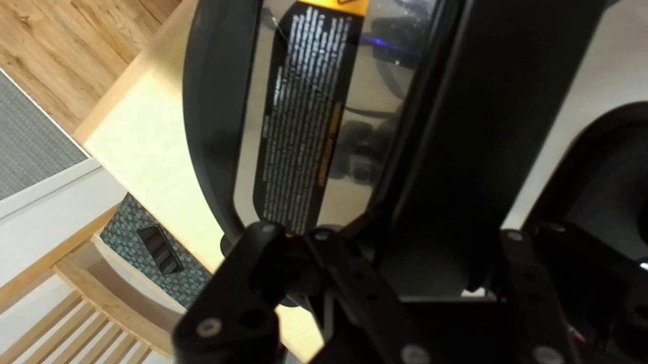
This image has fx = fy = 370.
[INFO] range to point (9,252): 99.9 cm
[INFO] depth to point (585,337): 11.2 cm
[INFO] point (78,63) z-depth: 136.9 cm
[INFO] camera range to point (127,300): 108.5 cm
[INFO] larger camera distance point (420,304) or point (122,139): point (122,139)
[INFO] estimated depth of point (59,271): 99.8 cm
